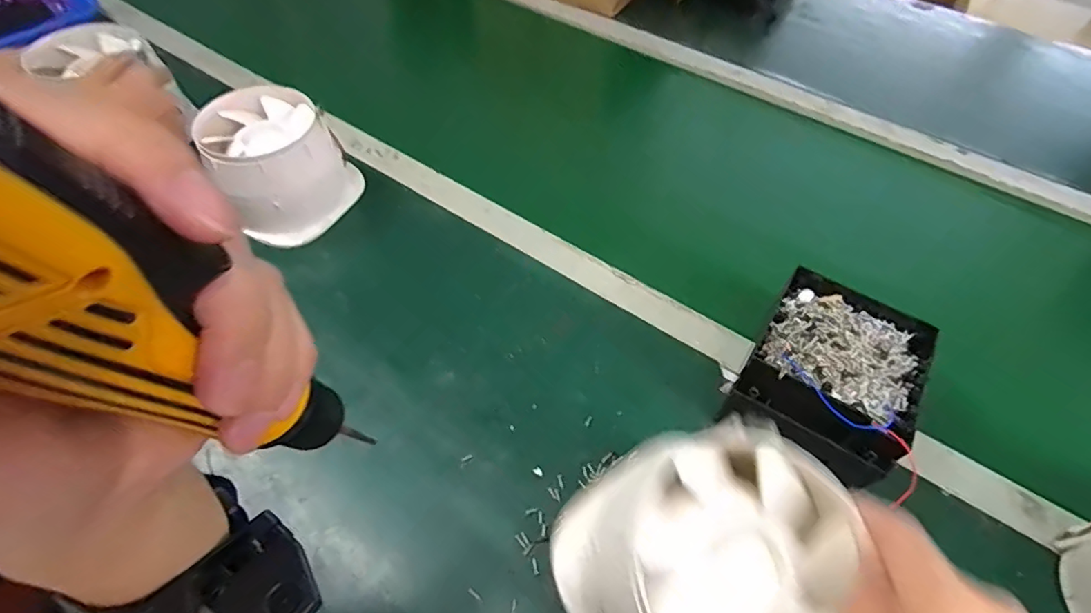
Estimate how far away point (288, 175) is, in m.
0.508
